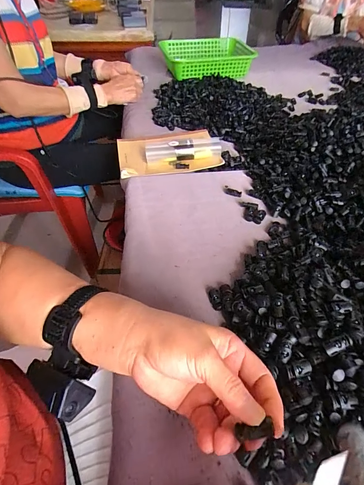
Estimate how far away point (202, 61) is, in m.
0.969
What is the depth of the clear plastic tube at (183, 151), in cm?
60.1
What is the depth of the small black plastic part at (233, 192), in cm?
52.3
